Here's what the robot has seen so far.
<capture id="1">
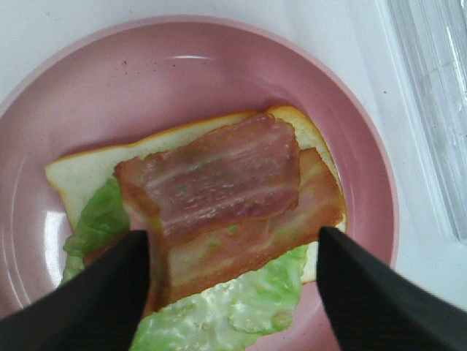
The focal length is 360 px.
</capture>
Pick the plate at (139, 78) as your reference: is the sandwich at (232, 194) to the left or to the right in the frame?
right
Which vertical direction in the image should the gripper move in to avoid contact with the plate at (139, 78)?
down
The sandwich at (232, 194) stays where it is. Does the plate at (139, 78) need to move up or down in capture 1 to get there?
down
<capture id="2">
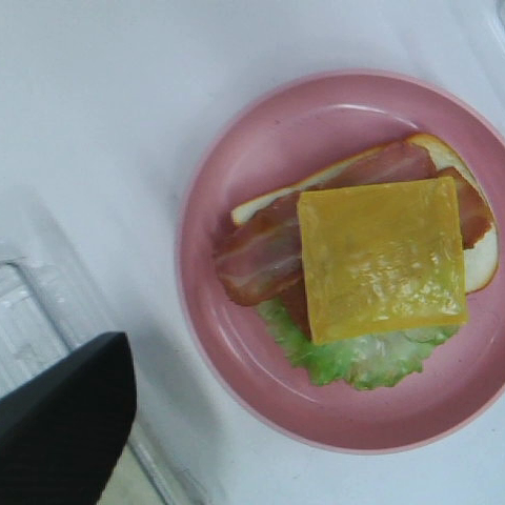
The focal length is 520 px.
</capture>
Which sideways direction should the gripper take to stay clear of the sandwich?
left
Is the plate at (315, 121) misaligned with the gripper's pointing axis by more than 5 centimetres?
no
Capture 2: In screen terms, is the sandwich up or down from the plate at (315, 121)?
down
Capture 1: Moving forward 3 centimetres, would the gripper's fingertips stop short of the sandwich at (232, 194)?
yes
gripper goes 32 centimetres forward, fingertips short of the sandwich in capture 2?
no
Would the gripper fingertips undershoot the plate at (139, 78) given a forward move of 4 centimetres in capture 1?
yes
